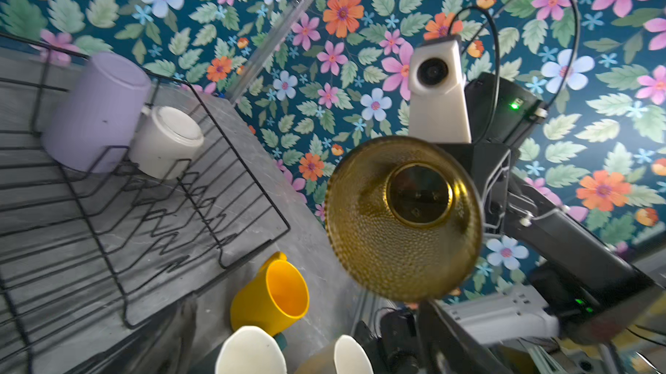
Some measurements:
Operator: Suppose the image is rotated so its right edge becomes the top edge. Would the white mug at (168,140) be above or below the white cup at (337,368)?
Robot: below
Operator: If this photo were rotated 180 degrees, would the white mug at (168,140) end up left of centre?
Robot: no
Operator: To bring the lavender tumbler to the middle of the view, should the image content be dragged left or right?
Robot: right
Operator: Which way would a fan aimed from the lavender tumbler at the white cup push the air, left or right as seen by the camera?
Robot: right
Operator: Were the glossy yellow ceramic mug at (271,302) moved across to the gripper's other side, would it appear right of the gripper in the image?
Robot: yes
